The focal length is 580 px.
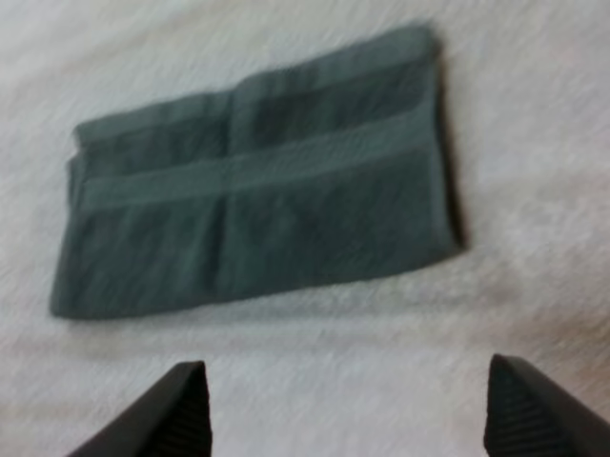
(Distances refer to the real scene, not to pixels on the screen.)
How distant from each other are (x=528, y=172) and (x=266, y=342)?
0.181 meters

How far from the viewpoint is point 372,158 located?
332 millimetres

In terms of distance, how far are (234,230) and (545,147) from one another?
0.187m

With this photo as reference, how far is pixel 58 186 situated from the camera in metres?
0.435

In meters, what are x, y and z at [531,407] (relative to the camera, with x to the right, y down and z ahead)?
(0.043, 0.034, 0.115)

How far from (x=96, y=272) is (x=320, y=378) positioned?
0.618ft

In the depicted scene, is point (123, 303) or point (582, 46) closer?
point (582, 46)

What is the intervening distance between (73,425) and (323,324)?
0.217 metres

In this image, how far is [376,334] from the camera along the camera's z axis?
0.328 m

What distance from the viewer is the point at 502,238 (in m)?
0.299

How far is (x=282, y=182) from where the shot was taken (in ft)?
1.162

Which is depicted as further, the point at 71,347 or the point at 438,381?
the point at 71,347

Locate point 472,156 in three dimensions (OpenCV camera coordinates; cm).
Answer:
(8.4, -4.2, 30.4)

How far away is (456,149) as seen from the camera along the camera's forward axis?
0.309m

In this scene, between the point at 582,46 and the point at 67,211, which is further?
the point at 67,211

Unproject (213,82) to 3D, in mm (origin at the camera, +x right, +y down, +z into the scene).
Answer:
(-65, -103, 385)

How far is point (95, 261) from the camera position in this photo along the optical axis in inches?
16.65

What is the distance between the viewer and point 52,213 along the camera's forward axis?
17.19 inches

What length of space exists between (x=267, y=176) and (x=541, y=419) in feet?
0.881

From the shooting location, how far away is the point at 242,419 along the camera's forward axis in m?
0.364

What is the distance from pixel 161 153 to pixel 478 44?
0.707 ft
